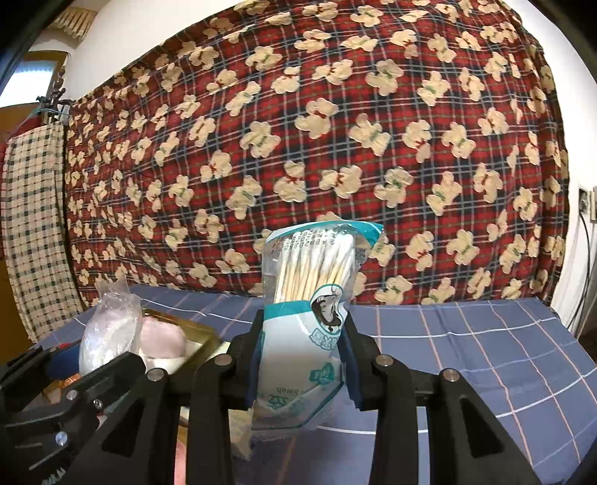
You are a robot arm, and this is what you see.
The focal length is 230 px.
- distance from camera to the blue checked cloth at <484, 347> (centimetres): 26.1
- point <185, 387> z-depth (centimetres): 6.5
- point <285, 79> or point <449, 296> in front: point <285, 79>
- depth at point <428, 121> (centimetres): 31.6
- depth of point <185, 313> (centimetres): 44.5
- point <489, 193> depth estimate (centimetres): 32.1
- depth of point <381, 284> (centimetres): 44.1
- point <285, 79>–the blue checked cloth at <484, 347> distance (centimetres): 58.8
